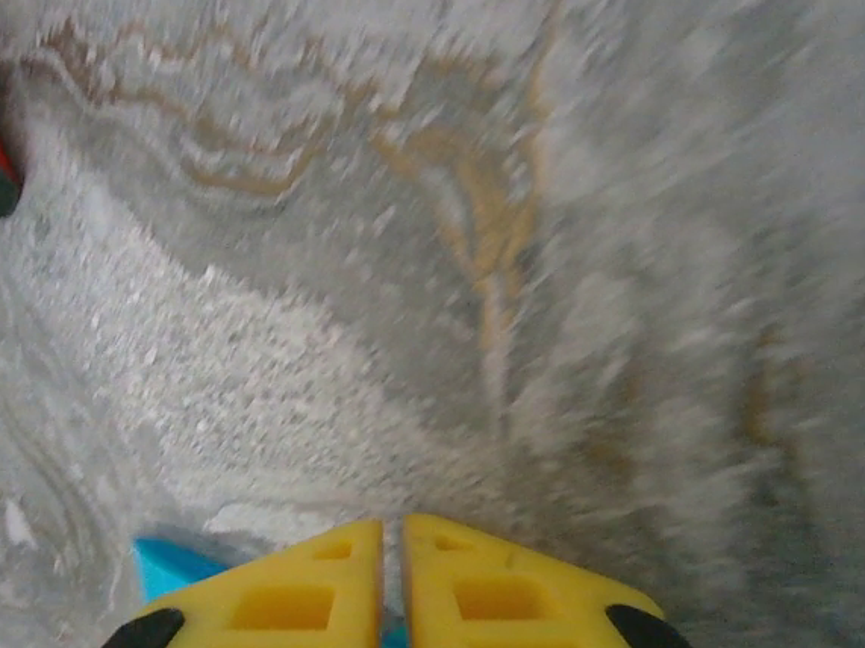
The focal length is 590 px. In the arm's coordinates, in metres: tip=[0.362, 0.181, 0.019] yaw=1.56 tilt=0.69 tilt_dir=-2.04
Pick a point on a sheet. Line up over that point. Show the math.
Sheet: pixel (168, 565)
Going straight down, the gripper lands at: (407, 537)
Offset right in the image ≈ -0.061 m
Offset up in the image ≈ -0.024 m
Image right, in the arm's axes = (cos(yaw), sin(yaw)) = (cos(1.56), sin(1.56)) = (0.011, 1.000)
Image up, in the arm's axes = (-sin(yaw), cos(yaw)) = (-1.000, 0.011)
Move = offset right · image right + offset up · image up = -0.061 · (0.011, 1.000) + (-0.024) · (-1.000, 0.011) = (0.023, -0.061) m
Target = tip + move = (0.362, 0.181) + (0.023, -0.061) = (0.385, 0.120) m
Distance to move = √(0.023² + (-0.061)²) = 0.065 m
Already lined up (within 0.02 m)? 0.065 ≥ 0.02, so no
